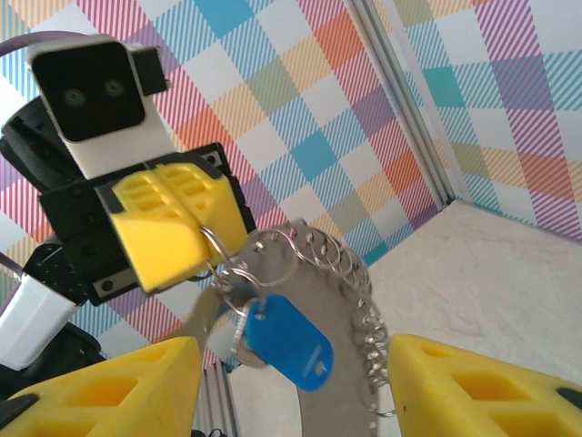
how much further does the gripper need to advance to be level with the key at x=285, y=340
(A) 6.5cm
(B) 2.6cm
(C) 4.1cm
C
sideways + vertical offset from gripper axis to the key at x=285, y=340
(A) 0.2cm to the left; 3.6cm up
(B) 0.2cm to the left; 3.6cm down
B
